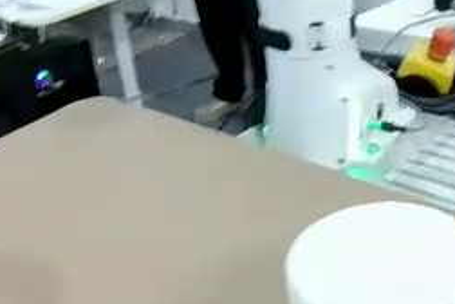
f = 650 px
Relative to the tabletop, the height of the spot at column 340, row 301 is 17.0 cm.
